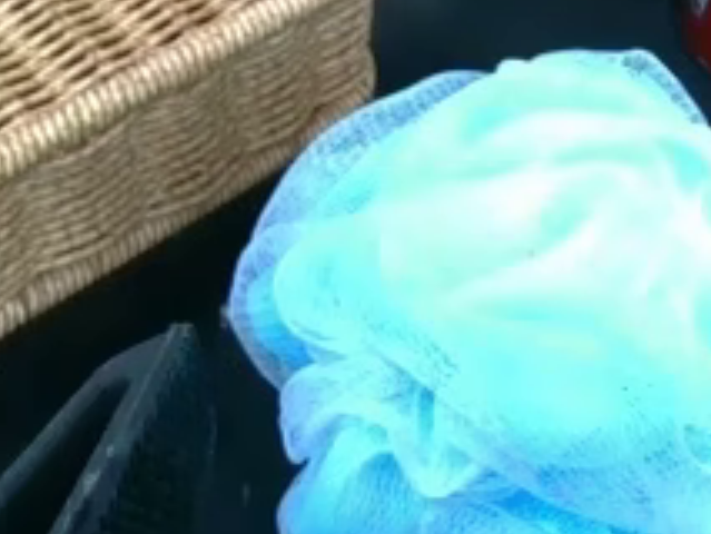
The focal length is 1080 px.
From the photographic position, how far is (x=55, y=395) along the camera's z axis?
297mm

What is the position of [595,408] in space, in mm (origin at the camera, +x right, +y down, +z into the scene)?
(45, 26, 195)

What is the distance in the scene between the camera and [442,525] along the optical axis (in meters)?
0.22

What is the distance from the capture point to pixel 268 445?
29.0cm

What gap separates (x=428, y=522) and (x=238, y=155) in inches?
5.21

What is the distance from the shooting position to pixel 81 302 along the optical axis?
12.24 inches

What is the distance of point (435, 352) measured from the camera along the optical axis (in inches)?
8.19

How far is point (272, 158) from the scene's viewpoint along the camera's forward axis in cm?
32.3

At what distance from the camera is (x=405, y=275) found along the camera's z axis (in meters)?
0.22

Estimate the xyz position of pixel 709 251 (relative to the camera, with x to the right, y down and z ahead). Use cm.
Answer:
(7.0, -0.3, 20.7)

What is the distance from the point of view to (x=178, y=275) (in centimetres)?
31.6

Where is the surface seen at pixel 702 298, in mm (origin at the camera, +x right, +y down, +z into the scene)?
(68, 6, 203)

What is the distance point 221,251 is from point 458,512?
13.2 centimetres

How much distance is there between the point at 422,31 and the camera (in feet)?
1.19

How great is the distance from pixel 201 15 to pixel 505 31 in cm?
9.7

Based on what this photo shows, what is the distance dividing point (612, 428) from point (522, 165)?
0.189 ft

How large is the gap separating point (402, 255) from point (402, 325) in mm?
14

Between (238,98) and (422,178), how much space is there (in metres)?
0.08
